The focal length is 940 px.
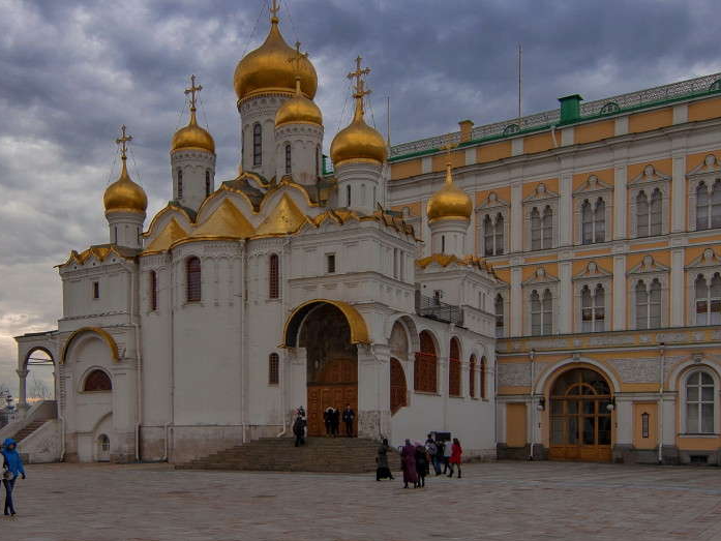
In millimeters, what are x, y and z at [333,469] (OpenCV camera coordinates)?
(-807, 5810, 27702)

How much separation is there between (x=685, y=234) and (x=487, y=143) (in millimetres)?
9671

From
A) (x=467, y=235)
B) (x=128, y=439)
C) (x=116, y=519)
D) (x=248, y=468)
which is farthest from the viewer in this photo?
(x=467, y=235)

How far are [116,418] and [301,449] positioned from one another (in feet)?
31.0

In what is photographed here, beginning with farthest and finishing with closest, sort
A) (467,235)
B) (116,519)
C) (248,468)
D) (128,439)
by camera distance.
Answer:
(467,235)
(128,439)
(248,468)
(116,519)

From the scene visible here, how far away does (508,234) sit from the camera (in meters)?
41.6

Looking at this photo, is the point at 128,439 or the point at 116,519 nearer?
the point at 116,519

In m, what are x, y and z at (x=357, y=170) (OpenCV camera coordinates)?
(-0.12, -3.60, 33.59)

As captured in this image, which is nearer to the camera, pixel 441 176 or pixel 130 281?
pixel 130 281

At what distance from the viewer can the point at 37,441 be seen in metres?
35.7

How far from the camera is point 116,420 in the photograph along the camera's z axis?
115ft

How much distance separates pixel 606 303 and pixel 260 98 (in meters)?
16.5

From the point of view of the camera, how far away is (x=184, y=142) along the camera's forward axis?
39.8m

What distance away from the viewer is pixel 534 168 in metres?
41.1

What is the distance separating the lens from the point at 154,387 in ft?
114

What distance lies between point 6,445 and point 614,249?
28.7 metres

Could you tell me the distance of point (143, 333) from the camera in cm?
3542

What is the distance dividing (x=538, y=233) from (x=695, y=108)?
803 cm

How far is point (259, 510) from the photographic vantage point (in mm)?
16492

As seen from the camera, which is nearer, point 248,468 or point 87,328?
point 248,468

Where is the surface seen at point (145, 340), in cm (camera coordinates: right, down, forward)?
(-816, 267, 3522)

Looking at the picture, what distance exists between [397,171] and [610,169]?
1038cm

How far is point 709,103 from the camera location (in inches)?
1473
